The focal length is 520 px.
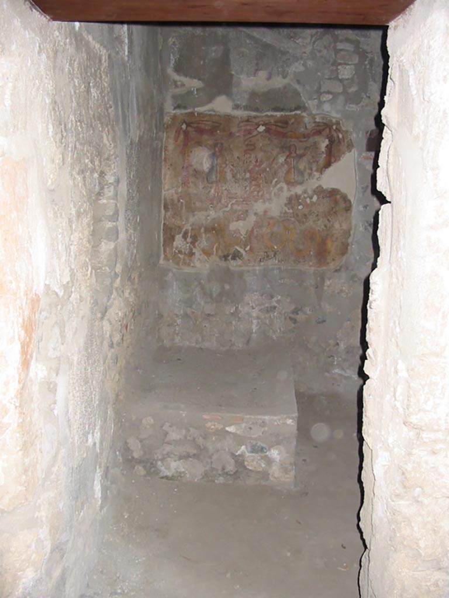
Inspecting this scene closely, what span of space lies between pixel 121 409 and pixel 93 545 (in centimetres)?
76

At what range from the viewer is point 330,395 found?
4.16m

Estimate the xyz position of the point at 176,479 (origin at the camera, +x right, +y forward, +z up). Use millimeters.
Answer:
(-278, 3025, -1040)

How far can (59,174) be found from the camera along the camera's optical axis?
172 cm

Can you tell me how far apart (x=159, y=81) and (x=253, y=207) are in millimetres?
1110

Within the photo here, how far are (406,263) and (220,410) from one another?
68.0 inches

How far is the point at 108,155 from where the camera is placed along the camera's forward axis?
2.44 m

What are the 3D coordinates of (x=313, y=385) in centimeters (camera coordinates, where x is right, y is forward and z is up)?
(72, 422, -69)

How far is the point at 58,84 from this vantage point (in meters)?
1.70

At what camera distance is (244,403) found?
3.07m

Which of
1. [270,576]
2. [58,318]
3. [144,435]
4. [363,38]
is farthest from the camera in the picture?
[363,38]

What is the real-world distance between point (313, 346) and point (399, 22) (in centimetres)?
295

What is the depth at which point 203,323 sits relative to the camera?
4160 mm

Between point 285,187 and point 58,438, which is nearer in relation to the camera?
point 58,438

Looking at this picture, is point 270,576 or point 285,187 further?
point 285,187

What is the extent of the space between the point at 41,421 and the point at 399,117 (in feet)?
4.61

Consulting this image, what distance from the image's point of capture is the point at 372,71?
3.80m

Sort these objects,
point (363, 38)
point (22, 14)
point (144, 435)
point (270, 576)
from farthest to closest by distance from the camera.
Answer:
point (363, 38), point (144, 435), point (270, 576), point (22, 14)

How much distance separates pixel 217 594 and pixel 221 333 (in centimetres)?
215

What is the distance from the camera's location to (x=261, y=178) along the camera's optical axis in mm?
3945

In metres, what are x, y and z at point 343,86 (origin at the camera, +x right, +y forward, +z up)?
(0.87, 3.83, 1.55)

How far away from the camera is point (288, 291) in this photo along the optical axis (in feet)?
13.5
